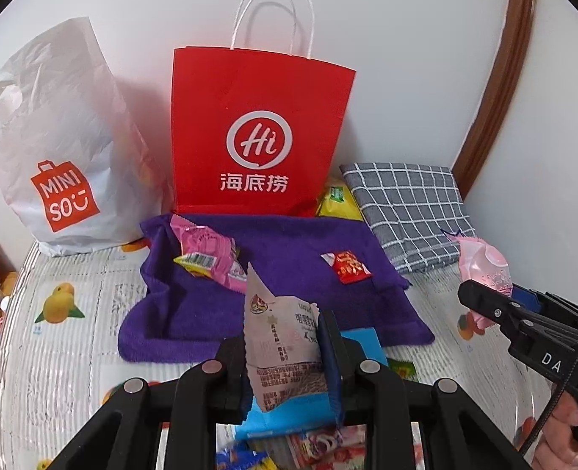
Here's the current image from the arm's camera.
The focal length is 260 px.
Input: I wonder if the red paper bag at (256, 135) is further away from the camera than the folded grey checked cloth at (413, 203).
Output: no
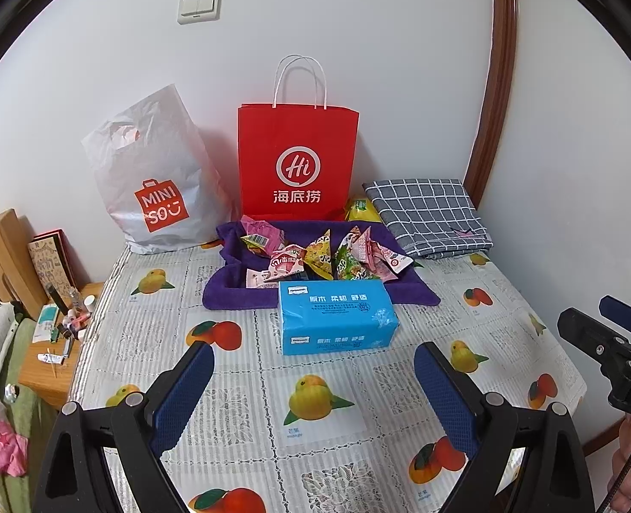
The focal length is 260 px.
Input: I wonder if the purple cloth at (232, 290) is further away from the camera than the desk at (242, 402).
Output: yes
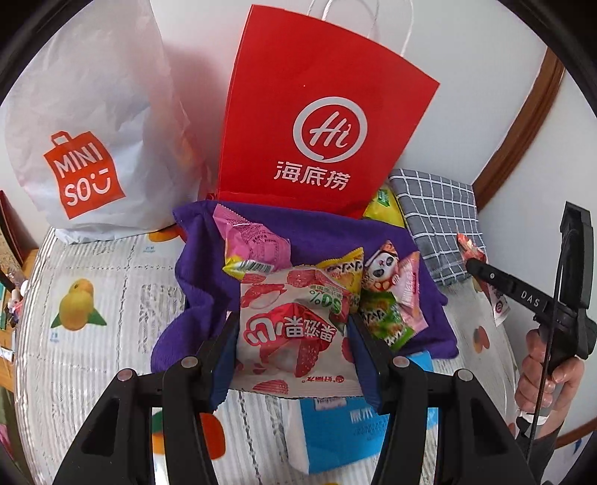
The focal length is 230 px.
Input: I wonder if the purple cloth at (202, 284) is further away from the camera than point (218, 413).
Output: yes
